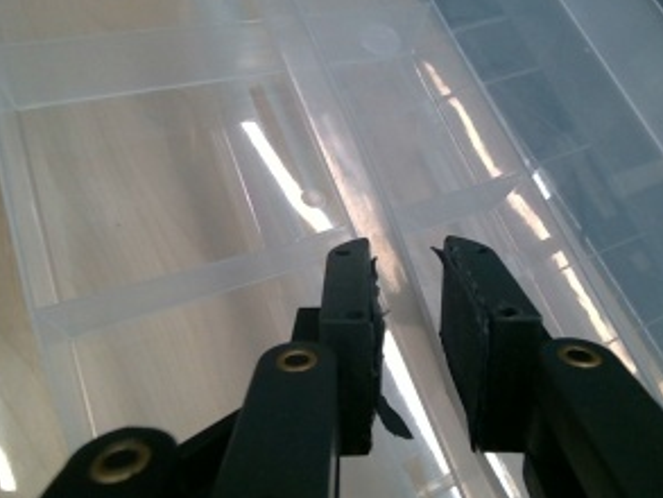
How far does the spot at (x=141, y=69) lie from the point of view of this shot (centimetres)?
32.8
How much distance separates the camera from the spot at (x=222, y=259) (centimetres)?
28.9
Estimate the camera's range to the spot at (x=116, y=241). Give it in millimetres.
282
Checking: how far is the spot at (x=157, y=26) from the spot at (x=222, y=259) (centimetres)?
17.9
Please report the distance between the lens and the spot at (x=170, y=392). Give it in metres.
0.256
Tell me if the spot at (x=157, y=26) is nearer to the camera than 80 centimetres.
Yes
